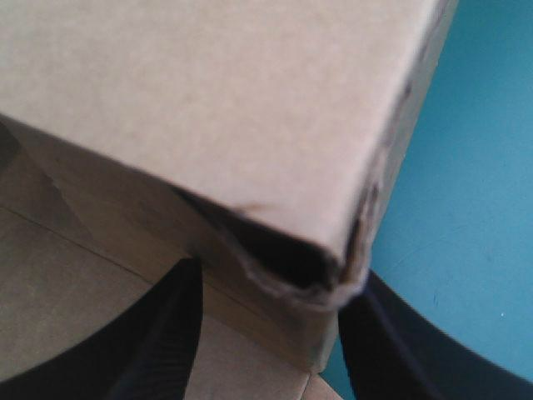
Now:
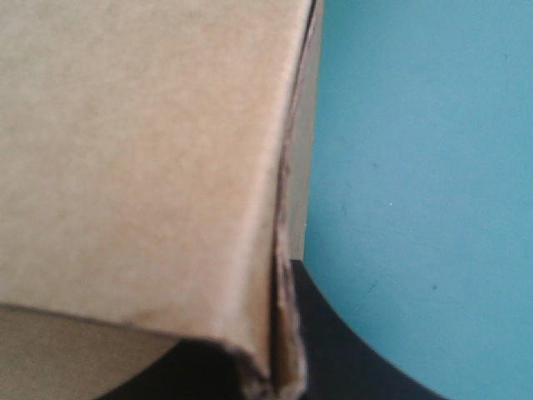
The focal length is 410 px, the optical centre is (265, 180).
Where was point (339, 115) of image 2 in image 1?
[470, 184]
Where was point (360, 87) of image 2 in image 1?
[504, 160]
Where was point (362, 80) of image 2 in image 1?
[509, 153]
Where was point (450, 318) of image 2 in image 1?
out of view
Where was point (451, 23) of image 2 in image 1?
out of view
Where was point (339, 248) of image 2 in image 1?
hidden
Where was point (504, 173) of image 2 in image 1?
out of view
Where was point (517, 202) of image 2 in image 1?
out of view
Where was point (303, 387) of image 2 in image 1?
on the gripper
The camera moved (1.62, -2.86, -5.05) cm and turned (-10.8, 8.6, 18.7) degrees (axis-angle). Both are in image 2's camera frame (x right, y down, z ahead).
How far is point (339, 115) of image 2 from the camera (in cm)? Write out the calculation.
Match in image 1: (470, 184)
Lens distortion: small
Without the rotation = (470, 184) rotated by (10.8, -8.6, -18.7) degrees = (382, 54)
Shift in y = 54 - 115 = -61 px
Pixels from centre = 54 - 180 = -126 px
Depth = (focal length * move down - pixels from centre * move ahead) / shift = (410 * (-2.86) - (-126) * (-5.05)) / (-61) = (-1172.6 - 636.3) / (-61) = -1808.9 / (-61) = 29.7 cm
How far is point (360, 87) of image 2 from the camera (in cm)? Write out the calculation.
Match in image 1: (504, 160)
Lens distortion: small
Without the rotation = (504, 160) rotated by (10.8, -8.6, -18.7) degrees = (406, 21)
Shift in y = 21 - 87 = -66 px
Pixels from centre = 21 - 180 = -159 px
Depth = (focal length * move down - pixels from centre * move ahead) / shift = (410 * (-2.86) - (-159) * (-5.05)) / (-66) = (-1172.6 - 802.95) / (-66) = -1975.55 / (-66) = 29.9 cm
